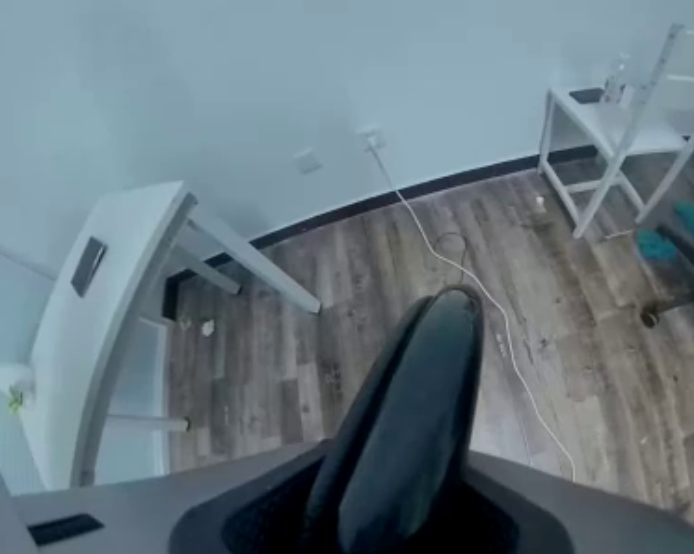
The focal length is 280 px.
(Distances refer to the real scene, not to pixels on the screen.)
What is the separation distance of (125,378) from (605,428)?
6.790ft

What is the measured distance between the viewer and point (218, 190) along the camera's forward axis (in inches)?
45.61

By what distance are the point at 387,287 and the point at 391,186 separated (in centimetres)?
46.7

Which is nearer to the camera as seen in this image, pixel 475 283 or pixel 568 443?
pixel 568 443

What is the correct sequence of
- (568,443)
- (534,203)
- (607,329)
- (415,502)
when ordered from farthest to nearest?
(534,203) > (607,329) > (568,443) > (415,502)

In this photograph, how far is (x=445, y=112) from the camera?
0.94m

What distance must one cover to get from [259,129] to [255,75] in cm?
19.8

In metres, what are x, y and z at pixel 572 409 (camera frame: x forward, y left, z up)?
(0.723, -0.768, -0.449)

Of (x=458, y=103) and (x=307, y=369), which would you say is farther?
(x=307, y=369)

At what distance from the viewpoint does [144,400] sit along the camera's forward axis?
1233mm

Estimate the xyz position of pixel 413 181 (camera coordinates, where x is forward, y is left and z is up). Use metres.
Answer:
(1.241, -0.299, 0.443)

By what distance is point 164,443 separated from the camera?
1214mm

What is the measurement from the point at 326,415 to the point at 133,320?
764 mm

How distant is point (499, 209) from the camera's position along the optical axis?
3.742ft

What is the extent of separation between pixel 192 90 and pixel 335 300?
3.102 feet

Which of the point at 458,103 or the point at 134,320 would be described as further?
the point at 458,103

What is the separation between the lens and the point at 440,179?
1.22 metres

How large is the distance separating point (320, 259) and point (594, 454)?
54.15 inches

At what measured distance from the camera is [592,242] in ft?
3.04

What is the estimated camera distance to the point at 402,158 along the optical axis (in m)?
1.13

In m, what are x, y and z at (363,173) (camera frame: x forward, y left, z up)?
(1.184, -0.067, 0.445)

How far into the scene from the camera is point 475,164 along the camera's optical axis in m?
1.16

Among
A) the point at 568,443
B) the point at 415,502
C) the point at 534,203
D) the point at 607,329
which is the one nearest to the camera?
the point at 415,502
